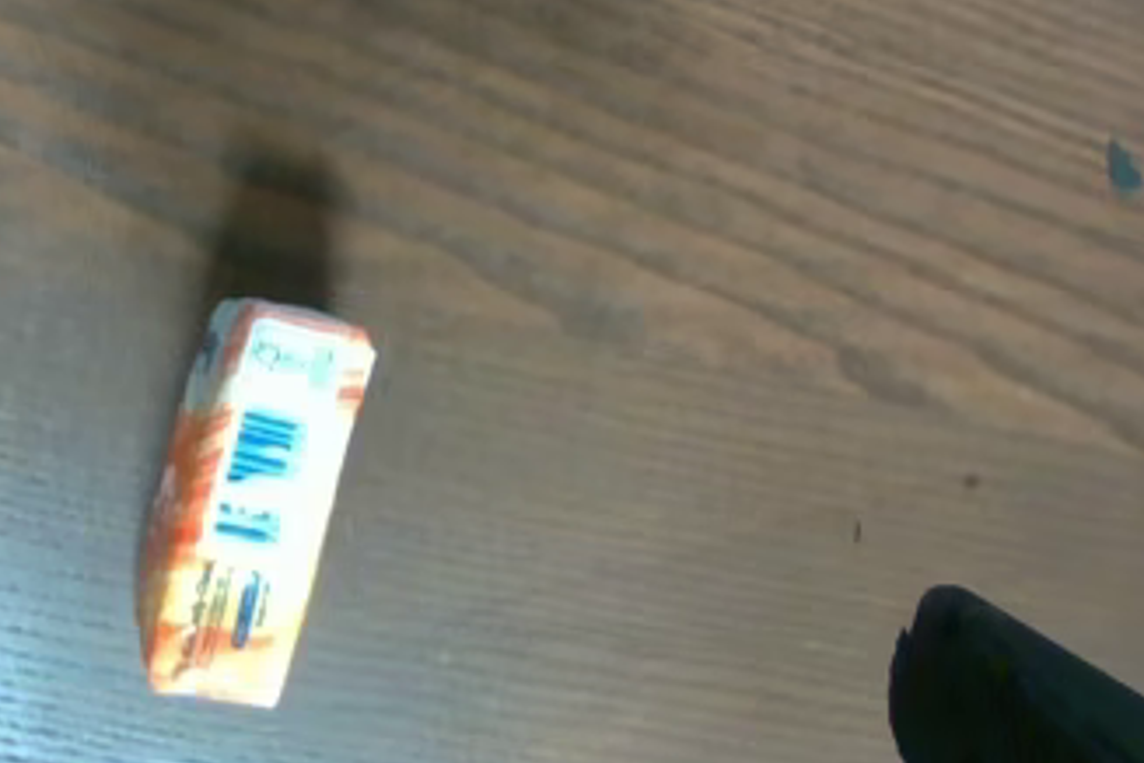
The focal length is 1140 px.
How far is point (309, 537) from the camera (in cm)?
21.7
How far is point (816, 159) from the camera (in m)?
0.308
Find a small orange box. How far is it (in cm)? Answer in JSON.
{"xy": [285, 365], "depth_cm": 21.7}
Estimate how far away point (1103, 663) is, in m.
0.324
